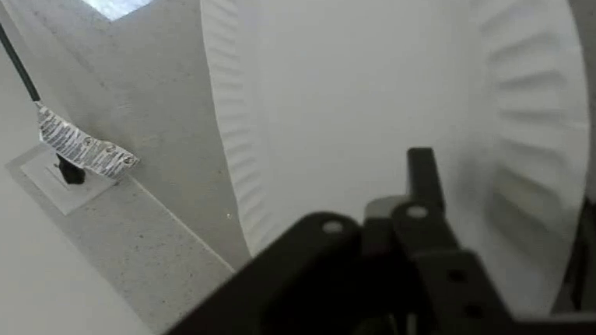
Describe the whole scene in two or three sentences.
A black gripper reaches in from the bottom over a large white plate with a fluted rim, which rests on a speckled gray surface. On the left, a dark cord with a printed label wrapped around it runs down to a black fitting on a white square. The image looks nearly colorless, and a bright patch of light shows near the top left.

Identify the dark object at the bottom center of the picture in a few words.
A black robot gripper

the depth at the white plate at (x=353, y=25)? Roughly is fine. Spell it out.
twenty centimetres

Along the viewing direction, how far away is point (x=213, y=19)? Roughly is fine. Spell it out.
twenty-seven centimetres

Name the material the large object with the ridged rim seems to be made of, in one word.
Paper

